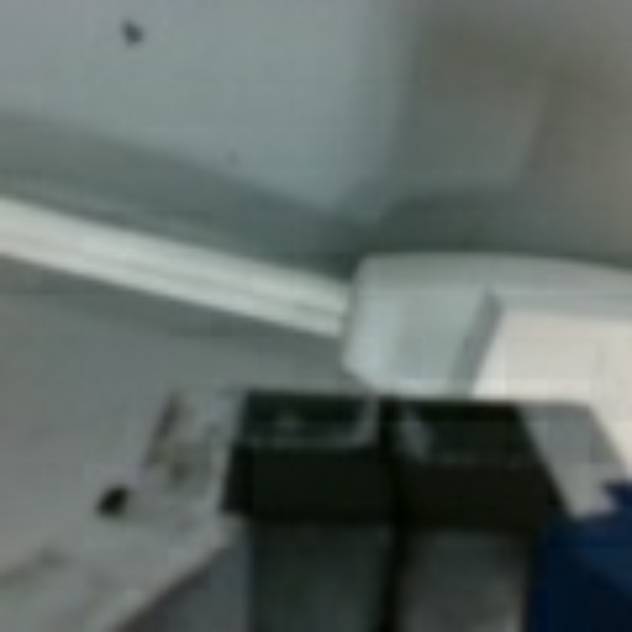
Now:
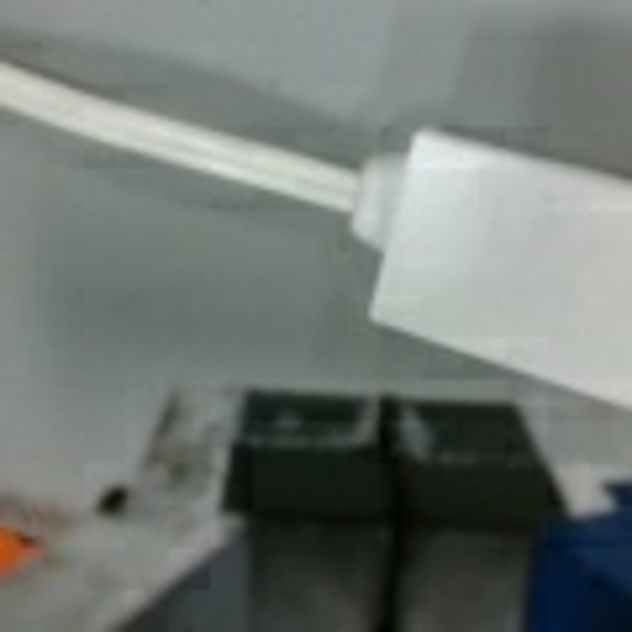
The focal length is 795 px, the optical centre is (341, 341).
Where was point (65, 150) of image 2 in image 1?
out of view
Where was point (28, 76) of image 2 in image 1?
out of view
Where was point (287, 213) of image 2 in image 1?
[248, 328]
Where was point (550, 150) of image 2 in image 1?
[601, 251]
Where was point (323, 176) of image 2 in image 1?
[305, 294]
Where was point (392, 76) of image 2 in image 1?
[394, 157]
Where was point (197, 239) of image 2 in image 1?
[126, 362]
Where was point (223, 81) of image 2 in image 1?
[159, 161]
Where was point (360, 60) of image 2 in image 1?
[351, 136]
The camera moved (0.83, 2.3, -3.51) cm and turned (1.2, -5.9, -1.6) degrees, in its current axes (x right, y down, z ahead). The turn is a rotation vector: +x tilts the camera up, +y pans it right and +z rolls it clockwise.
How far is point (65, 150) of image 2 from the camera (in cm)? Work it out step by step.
In image 1: out of view, so can't triangulate
Depth by eye: about 14.2 cm
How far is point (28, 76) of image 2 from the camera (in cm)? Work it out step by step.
In image 1: out of view, so can't triangulate
Depth by eye: about 13.0 cm
